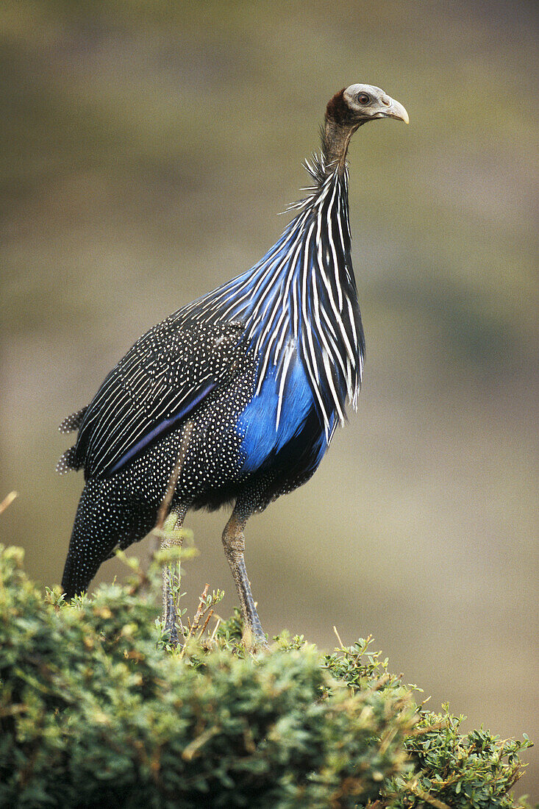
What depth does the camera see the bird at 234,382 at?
99.0 cm
